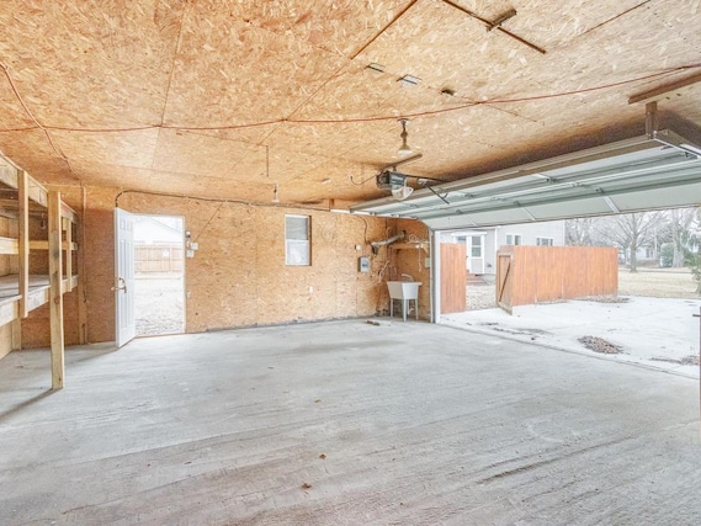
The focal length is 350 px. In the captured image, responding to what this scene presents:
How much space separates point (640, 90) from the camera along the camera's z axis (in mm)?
2395

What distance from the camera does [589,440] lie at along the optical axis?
8.24ft

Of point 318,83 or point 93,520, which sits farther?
point 318,83

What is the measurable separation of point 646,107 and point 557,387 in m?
2.68

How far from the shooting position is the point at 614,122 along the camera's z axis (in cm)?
296

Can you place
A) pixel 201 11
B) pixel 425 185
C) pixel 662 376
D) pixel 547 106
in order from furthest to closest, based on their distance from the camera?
pixel 425 185 > pixel 662 376 > pixel 547 106 > pixel 201 11

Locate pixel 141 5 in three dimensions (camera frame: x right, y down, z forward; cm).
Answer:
(-97, -120, 171)

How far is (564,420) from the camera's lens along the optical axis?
2833 millimetres

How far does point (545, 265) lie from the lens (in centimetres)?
1110

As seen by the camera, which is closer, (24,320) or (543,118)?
(543,118)

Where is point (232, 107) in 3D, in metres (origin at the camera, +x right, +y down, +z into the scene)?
(-0.92, -1.21, 2.81)

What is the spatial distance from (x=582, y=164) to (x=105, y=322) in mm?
7126

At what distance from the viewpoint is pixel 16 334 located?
18.1 feet

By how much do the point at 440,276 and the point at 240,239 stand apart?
457cm

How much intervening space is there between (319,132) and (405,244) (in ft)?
17.7

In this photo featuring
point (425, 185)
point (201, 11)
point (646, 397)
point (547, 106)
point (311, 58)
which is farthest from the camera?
point (425, 185)

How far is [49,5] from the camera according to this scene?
173cm

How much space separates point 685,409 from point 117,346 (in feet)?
22.7

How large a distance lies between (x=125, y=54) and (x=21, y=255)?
1.80 meters

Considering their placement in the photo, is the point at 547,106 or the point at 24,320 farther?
the point at 24,320

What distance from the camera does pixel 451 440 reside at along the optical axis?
2.57 m

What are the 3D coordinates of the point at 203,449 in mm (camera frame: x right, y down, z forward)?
(-1020, 1303, 2531)

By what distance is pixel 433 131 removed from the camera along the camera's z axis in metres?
3.26
